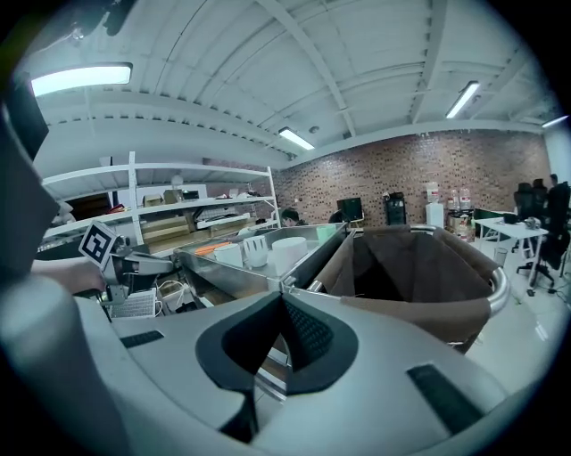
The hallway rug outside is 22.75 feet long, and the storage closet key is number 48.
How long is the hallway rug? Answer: The hallway rug is 22.75 feet long.
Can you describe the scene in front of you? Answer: I'm looking through a wide, round lens into a large room with a pale ribbed ceiling, strip lights and a brick-patterned wall. A brown fabric bin with a metal rim stands in front of me, next to a metal-sided surface holding white containers. White shelving stands to the left, and there is a white table with dark office chairs on the right.
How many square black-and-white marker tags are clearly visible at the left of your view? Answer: There is one black-and-white marker tag on the left.
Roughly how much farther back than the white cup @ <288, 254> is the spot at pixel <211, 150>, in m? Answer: 1.73
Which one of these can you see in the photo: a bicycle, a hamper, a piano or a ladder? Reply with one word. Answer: Hamper
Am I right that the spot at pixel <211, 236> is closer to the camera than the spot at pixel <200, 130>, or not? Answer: yes
